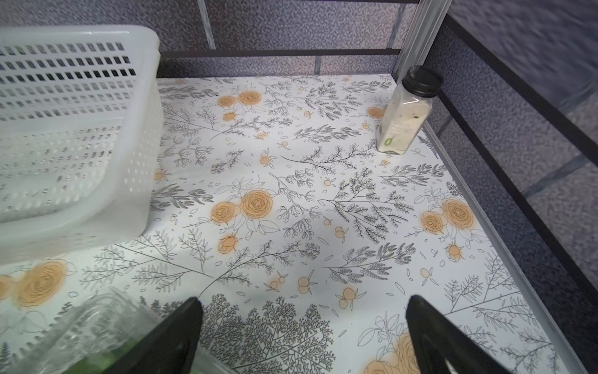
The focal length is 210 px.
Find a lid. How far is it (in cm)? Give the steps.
Location: (422, 81)
Endpoints: (406, 74), (439, 90)
Span in the image = √((439 - 406)² + (90 - 74)²) = 37 px
True span ≈ 4.1 cm
Depth = focal length · true span / span in the image = 210 · 4.1 / 37 = 23.3 cm
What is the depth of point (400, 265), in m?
0.231
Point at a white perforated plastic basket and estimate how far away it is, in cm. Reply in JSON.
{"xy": [82, 109], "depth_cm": 29.6}
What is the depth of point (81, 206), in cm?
13.5
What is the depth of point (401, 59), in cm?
46.5
